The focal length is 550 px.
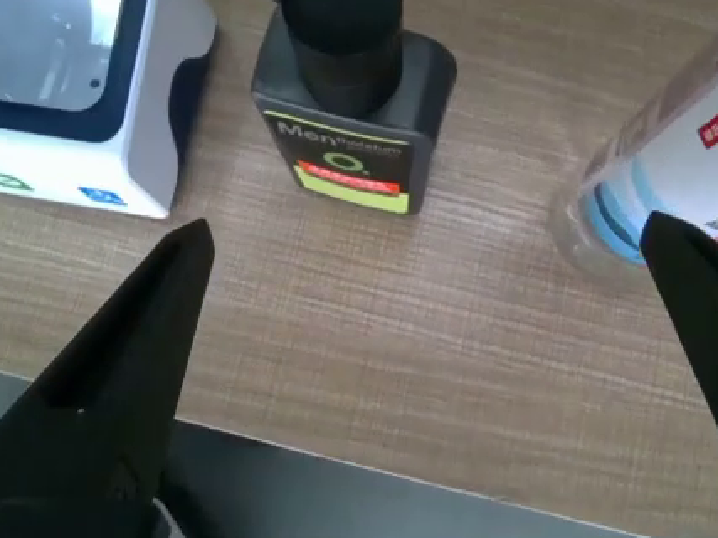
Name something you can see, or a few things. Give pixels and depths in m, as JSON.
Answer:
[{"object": "pump bottle", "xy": [350, 105], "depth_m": 0.167}]

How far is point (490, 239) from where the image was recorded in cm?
26.5

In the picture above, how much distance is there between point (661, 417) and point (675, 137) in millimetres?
148

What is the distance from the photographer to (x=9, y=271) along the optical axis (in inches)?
10.71

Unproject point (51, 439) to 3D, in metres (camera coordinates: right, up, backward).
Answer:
(-0.039, -0.022, -0.071)

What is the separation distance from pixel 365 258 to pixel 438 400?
7.6cm

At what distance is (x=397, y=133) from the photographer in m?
0.175

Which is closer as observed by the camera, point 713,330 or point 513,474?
point 713,330

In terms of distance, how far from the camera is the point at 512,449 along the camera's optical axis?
9.81 inches

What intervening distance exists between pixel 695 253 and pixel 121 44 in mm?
219

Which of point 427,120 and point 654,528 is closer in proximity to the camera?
point 427,120

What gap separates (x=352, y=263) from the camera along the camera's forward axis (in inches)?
10.49

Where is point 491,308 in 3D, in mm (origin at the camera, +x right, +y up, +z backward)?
(64, -19, -260)

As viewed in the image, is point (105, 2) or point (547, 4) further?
point (547, 4)

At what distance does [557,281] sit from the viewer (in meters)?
0.261

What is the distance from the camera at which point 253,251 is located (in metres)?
0.269

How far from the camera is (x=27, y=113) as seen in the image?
8.67 inches

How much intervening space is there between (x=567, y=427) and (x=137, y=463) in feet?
0.715
